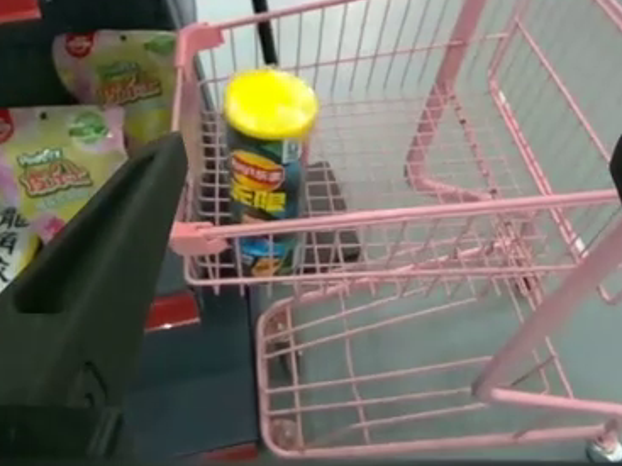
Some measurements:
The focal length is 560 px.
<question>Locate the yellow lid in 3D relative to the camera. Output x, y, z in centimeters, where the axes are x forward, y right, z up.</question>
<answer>39.9, -5.7, 5.1</answer>
